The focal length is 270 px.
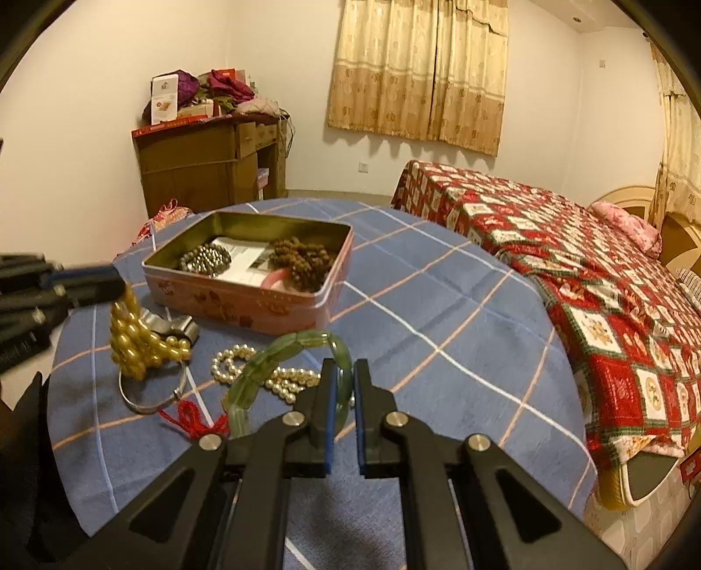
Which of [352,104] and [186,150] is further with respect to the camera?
[352,104]

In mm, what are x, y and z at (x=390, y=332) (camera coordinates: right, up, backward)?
(42, -30, -236)

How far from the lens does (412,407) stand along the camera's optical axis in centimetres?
17.4

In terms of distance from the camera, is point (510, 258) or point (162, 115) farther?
point (162, 115)

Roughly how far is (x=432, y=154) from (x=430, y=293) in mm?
2232

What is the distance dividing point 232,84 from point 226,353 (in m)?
1.660

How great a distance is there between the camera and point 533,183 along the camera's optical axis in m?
2.014

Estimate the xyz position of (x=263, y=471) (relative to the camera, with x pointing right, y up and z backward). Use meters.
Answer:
(-0.018, -0.039, -0.050)

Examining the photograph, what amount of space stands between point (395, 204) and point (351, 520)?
5.214 ft

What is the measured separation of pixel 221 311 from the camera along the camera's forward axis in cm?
22.0

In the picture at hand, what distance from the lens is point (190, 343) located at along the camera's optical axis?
0.200 meters

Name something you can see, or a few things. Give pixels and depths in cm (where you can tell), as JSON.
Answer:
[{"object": "pink tin", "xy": [246, 302], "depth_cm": 20.8}, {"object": "red cord", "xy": [192, 416]}, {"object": "silver bangle", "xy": [148, 399]}, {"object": "green bangle", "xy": [280, 350]}, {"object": "pearl strand", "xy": [290, 385]}, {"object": "gold bead string", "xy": [135, 342]}]

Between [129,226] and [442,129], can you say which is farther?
[442,129]

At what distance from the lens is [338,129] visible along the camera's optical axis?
1.903 metres

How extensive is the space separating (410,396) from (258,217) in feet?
0.905

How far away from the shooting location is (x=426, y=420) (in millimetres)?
166

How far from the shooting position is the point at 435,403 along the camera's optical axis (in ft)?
0.581

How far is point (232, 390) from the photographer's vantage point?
0.387 feet
